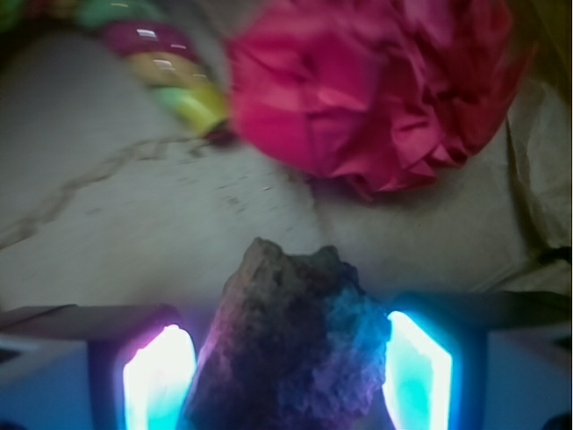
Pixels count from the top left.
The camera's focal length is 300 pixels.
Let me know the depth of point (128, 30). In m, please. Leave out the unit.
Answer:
0.08
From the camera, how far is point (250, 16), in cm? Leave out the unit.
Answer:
9
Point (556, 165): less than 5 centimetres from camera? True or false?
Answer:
False
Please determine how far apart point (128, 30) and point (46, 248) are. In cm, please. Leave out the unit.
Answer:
7
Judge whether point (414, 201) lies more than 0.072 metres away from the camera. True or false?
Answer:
True
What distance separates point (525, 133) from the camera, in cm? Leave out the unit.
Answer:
8
